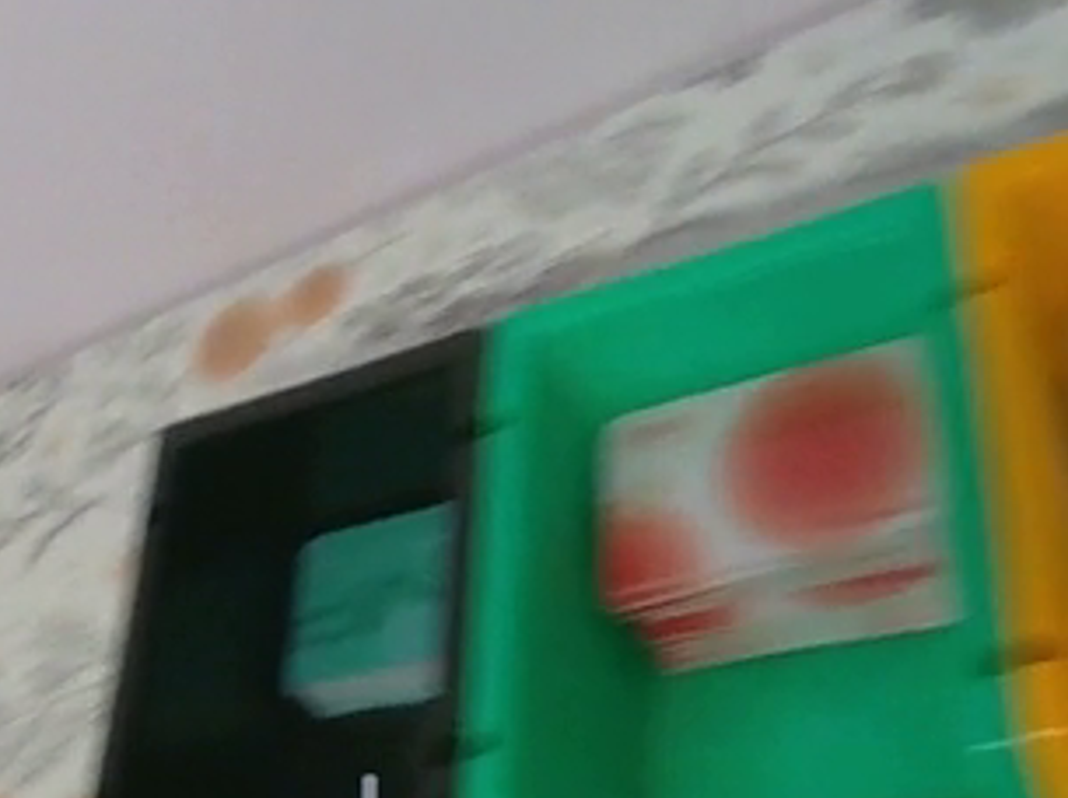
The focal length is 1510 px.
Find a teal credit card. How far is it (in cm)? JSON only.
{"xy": [369, 575], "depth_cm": 47.5}
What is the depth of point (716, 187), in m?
0.492
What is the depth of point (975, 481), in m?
0.311
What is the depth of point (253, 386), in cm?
58.1
